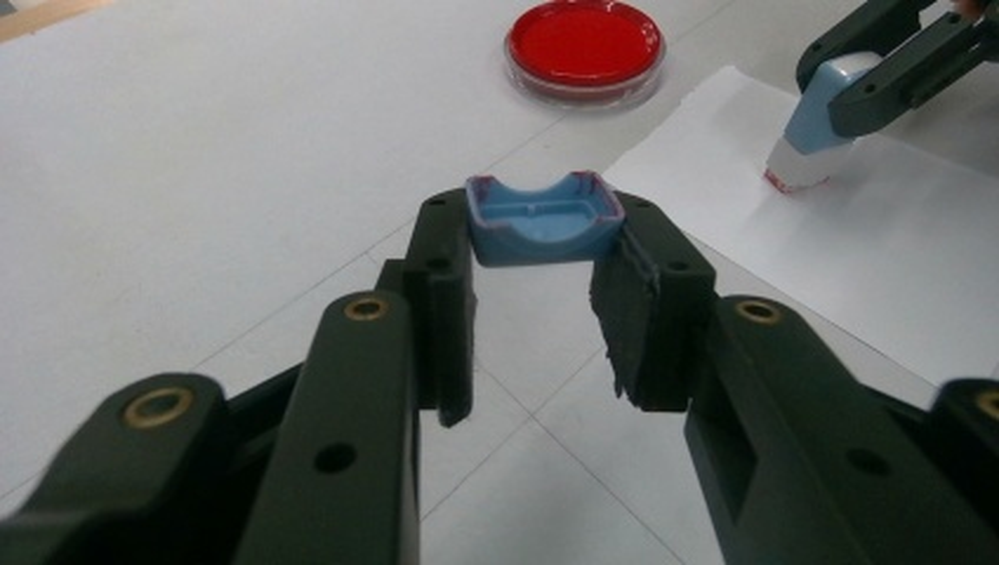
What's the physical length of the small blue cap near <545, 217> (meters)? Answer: End to end, the small blue cap near <545, 217> spans about 0.031 meters.
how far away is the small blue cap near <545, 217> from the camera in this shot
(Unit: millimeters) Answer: From the viewpoint of this photo, the small blue cap near <545, 217> is 108 millimeters away.
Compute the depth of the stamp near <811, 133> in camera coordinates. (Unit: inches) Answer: In camera coordinates, the stamp near <811, 133> has a depth of 7.2 inches.
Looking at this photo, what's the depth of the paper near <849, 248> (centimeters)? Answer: From the viewpoint of this photo, the paper near <849, 248> is 19.1 centimeters away.
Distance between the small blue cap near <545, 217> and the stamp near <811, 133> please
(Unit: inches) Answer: Between the small blue cap near <545, 217> and the stamp near <811, 133>, the distance is 5.3 inches.
